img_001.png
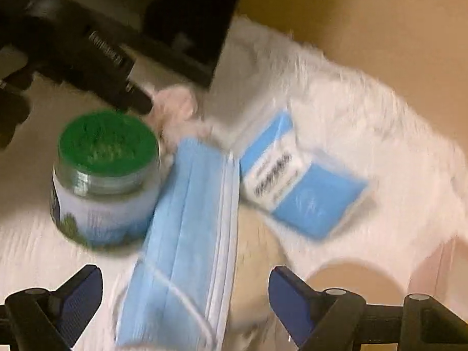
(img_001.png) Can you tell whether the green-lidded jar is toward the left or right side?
left
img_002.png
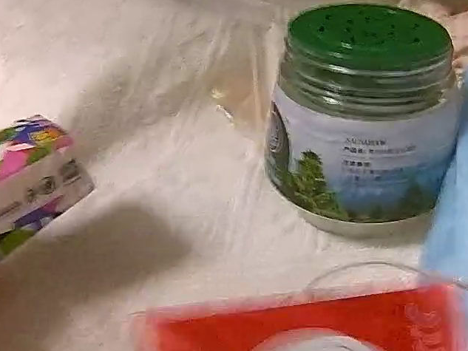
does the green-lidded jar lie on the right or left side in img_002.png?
right
